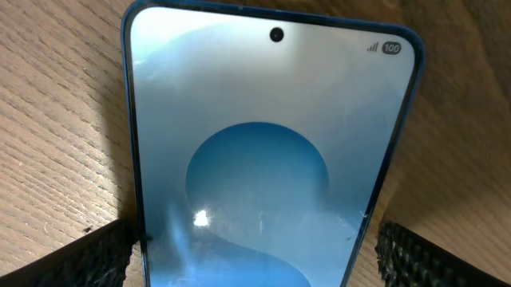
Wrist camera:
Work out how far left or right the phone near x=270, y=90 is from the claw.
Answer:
Right: 0.5 centimeters
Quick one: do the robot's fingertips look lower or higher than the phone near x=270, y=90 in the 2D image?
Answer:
Lower
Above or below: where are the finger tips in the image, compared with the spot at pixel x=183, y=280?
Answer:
Above
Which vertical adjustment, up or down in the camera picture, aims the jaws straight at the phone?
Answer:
Up
